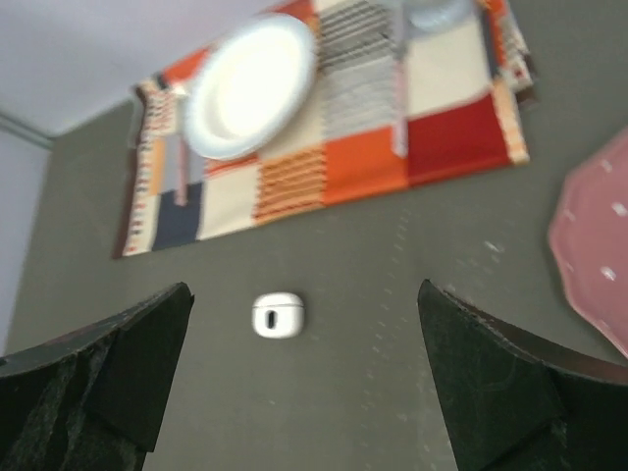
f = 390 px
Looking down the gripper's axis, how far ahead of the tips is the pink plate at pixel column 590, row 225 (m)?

0.113 m

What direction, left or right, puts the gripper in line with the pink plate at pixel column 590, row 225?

right

